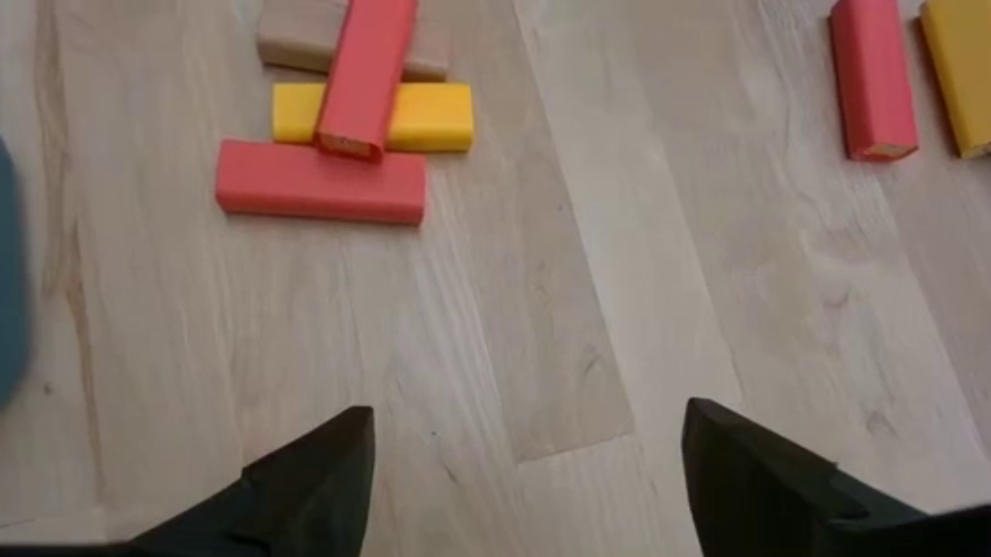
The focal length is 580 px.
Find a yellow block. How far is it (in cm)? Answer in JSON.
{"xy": [431, 124], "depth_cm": 21.8}
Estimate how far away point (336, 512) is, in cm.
7.8
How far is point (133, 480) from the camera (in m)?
0.194
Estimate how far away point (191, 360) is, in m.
0.205
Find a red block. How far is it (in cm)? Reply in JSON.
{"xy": [280, 180], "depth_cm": 20.8}
